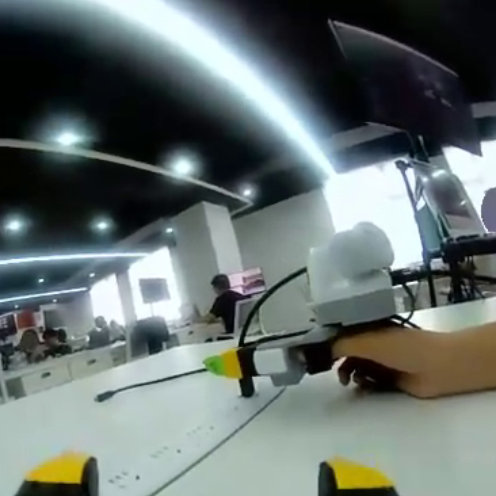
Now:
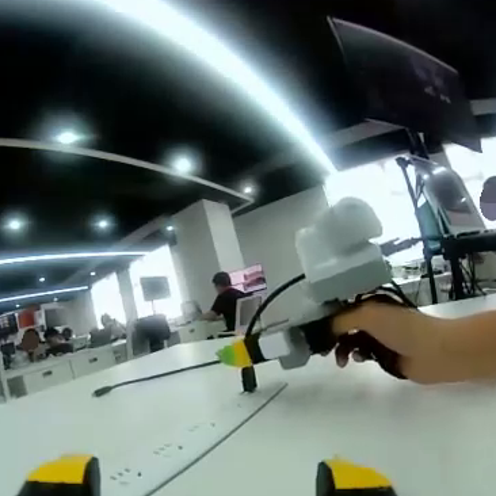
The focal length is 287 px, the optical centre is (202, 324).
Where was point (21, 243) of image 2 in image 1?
[20, 243]
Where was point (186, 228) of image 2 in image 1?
[185, 230]
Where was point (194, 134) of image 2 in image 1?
[194, 137]
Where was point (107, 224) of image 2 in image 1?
[107, 225]
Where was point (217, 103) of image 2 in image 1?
[218, 106]
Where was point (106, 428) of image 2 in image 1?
[105, 431]
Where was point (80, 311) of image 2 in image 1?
[79, 312]
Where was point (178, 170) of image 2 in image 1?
[178, 171]
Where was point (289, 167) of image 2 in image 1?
[288, 170]
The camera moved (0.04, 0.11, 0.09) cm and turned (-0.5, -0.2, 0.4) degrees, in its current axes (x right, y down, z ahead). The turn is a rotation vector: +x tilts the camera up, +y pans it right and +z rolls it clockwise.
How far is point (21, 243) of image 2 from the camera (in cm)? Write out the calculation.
Match in image 1: (20, 243)
Lens distortion: too large to triangulate
Estimated depth ≈ 413.4 cm
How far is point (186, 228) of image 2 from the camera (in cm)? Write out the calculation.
Match in image 1: (185, 230)
Lens distortion: small
With the camera's turn undone = (185, 230) rotated by (0.5, 0.2, -0.4) degrees = (185, 227)
Disparity in x = 185 − 186 = -1 px, too small to triangulate
Estimated depth ≈ 446.6 cm
